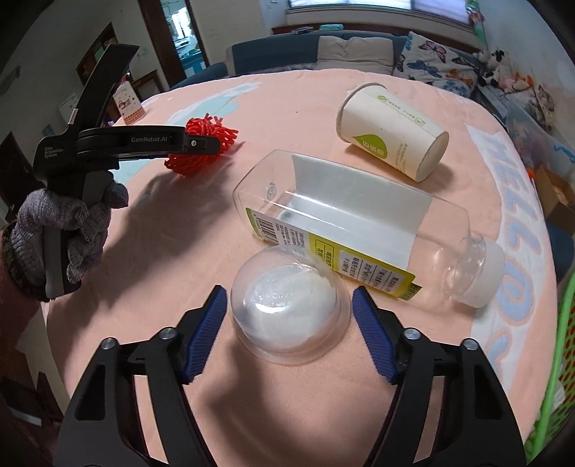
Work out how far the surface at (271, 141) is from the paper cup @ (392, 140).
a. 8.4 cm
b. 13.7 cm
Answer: b.
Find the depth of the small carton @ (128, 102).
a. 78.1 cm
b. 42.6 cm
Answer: b.
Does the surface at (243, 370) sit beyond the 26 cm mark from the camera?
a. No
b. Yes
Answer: a.
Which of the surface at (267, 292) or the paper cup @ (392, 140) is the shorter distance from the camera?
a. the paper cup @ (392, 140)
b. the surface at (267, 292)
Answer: b.
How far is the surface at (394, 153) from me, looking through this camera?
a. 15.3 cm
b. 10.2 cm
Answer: a.
